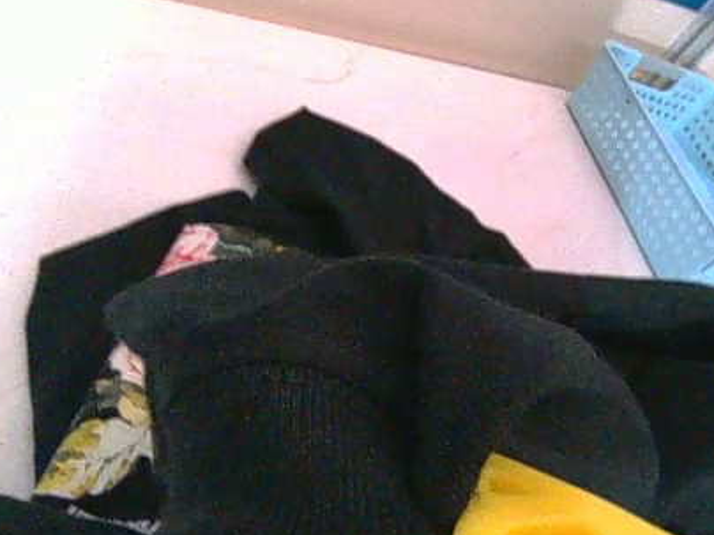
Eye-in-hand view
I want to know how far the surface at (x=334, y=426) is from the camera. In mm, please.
78 mm

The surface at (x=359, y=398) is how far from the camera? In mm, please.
82 mm

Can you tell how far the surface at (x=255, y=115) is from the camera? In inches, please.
20.5 in

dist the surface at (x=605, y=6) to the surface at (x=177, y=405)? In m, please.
0.777 m

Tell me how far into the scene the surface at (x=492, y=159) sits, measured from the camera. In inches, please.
24.9 in

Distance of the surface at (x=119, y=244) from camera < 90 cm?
Yes

